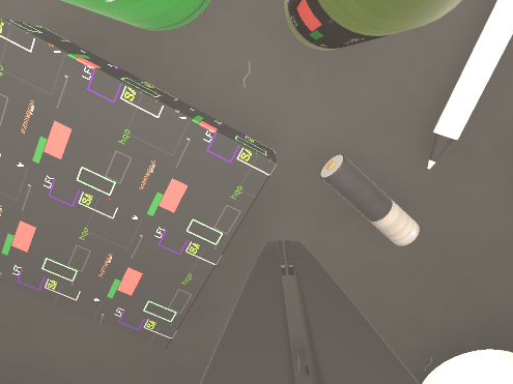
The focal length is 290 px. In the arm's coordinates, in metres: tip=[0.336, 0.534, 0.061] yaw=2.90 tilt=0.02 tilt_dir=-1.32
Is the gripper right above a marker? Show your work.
Marker: at (487, 52)
Where the gripper would land: (274, 184)
Offset right in the picture ≈ 0.104 m
Offset up in the picture ≈ 0.074 m
Picture right, in the arm's axes = (cos(yaw), sin(yaw)) = (cos(2.90), sin(2.90)) = (-0.971, 0.239)
Picture up, in the arm's axes = (-sin(yaw), cos(yaw)) = (-0.239, -0.971)
Move = offset right · picture right + offset up · picture up = 0.104 · (-0.971, 0.239) + 0.074 · (-0.239, -0.971) = (-0.119, -0.047) m
Target = tip + move = (0.336, 0.534) + (-0.119, -0.047) = (0.217, 0.487) m
Length of the move = √((-0.119)² + (-0.047)²) = 0.128 m
Lined up (within 0.02 m)? 0.128 ≥ 0.02, so no
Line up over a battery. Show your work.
Battery: at (369, 200)
Where the gripper would land: (274, 184)
Offset right in the picture ≈ 0.051 m
Offset up in the picture ≈ -0.003 m
Picture right, in the arm's axes = (cos(yaw), sin(yaw)) = (cos(2.90), sin(2.90)) = (-0.971, 0.239)
Picture up, in the arm's axes = (-sin(yaw), cos(yaw)) = (-0.239, -0.971)
Move = offset right · picture right + offset up · picture up = 0.051 · (-0.971, 0.239) + (-0.003) · (-0.239, -0.971) = (-0.049, 0.015) m
Target = tip + move = (0.336, 0.534) + (-0.049, 0.015) = (0.287, 0.549) m
Length of the move = √((-0.049)² + 0.015²) = 0.051 m
Lined up to begin with (within 0.02 m)? 0.051 ≥ 0.02, so no
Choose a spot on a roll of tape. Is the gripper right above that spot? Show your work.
Roll of tape: at (490, 379)
Where the gripper would land: (274, 184)
Offset right in the picture ≈ 0.148 m
Offset up in the picture ≈ -0.138 m
Picture right, in the arm's axes = (cos(yaw), sin(yaw)) = (cos(2.90), sin(2.90)) = (-0.971, 0.239)
Picture up, in the arm's axes = (-sin(yaw), cos(yaw)) = (-0.239, -0.971)
Move = offset right · picture right + offset up · picture up = 0.148 · (-0.971, 0.239) + (-0.138) · (-0.239, -0.971) = (-0.111, 0.169) m
Target = tip + move = (0.336, 0.534) + (-0.111, 0.169) = (0.225, 0.703) m
Length of the move = √((-0.111)² + 0.169²) = 0.202 m
Lined up (within 0.02 m)? 0.202 ≥ 0.02, so no
